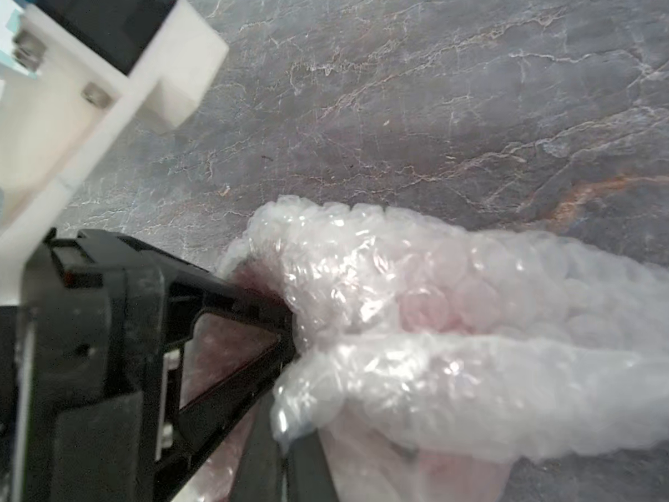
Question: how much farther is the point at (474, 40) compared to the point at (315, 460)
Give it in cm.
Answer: 14.3 cm.

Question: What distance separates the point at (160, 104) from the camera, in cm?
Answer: 10.5 cm.

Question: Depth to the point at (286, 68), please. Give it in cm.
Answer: 27.2 cm.

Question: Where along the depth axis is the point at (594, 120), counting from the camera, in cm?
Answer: 18.6 cm.

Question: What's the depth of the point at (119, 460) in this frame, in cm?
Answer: 8.1 cm.

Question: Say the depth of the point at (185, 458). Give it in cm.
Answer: 10.4 cm.

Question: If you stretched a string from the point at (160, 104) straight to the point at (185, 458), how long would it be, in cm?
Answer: 9.6 cm.

